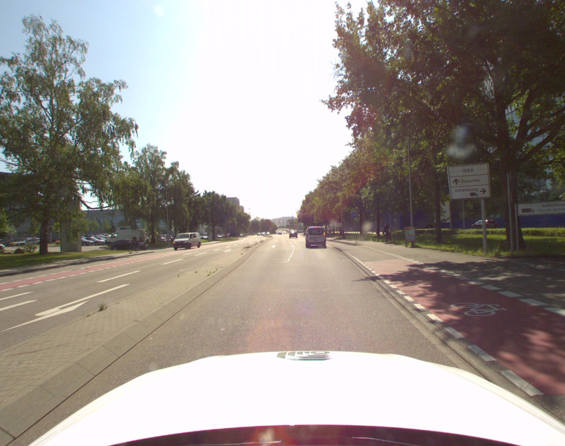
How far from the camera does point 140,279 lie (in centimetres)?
1163

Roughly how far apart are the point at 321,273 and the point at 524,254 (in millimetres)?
7282

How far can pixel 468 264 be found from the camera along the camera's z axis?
1030cm

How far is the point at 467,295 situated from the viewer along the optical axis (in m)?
6.37

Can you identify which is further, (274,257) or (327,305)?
(274,257)

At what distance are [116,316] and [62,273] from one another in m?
13.7

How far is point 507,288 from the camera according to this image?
6.63 metres

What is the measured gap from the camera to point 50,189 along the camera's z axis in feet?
92.7

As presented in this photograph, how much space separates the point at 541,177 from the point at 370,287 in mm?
17067

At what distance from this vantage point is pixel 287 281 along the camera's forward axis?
948 centimetres

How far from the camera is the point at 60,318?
6294 millimetres

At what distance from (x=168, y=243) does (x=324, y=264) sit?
46.0 metres

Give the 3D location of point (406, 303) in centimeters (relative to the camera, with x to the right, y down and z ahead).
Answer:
(245, 156, 620)

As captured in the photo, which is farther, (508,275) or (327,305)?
(508,275)

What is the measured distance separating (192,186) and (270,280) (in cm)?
6060

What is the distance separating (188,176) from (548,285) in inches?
2138

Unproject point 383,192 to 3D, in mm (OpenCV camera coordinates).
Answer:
(10230, -3030, 32046)

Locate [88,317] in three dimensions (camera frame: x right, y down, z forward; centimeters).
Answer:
(-309, 150, 536)

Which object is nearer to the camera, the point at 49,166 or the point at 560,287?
the point at 560,287

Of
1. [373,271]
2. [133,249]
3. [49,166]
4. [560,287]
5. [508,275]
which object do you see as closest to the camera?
[560,287]

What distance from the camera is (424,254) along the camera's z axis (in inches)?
576

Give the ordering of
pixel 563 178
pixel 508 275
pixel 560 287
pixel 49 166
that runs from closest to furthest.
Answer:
pixel 560 287, pixel 508 275, pixel 563 178, pixel 49 166

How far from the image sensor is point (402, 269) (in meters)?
10.7
